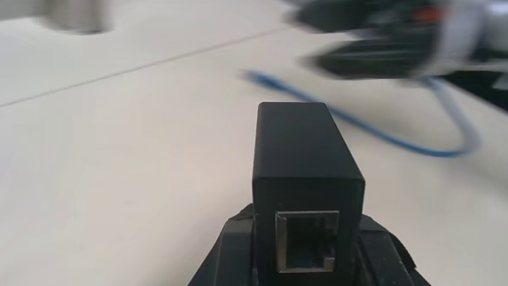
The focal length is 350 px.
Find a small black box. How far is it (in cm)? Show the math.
Pixel: (308, 182)
Edge pixels: (254, 242), (355, 242)
Span in pixels = 355 - 254 = 101 px
True span ≈ 1.9 cm
Depth = focal length * true span / span in pixels = 350 * 1.9 / 101 = 6.6 cm
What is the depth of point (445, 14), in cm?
24.0
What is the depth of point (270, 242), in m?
0.069
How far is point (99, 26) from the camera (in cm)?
33.3
